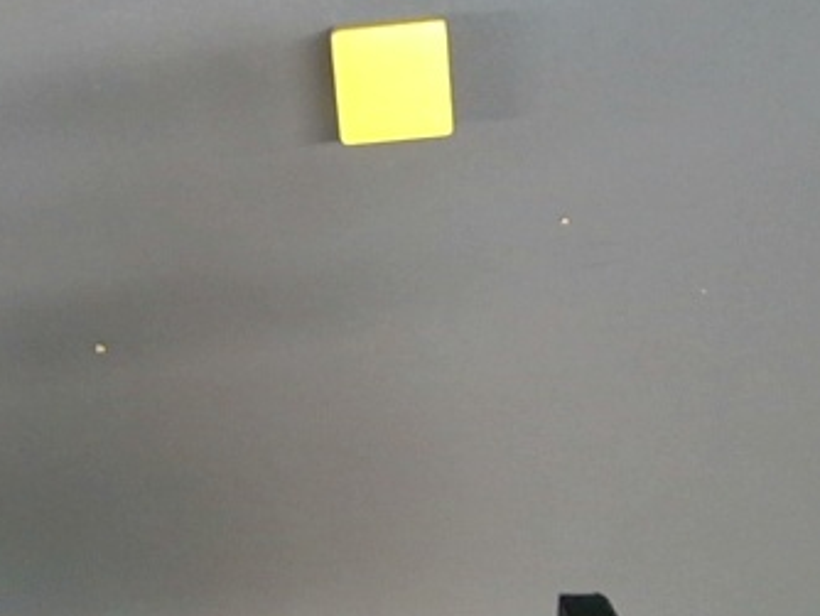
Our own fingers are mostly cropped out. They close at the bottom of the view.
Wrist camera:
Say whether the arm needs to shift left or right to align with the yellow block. right
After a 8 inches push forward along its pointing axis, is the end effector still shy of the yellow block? yes
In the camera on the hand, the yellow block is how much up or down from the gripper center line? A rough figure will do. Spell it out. up: five inches
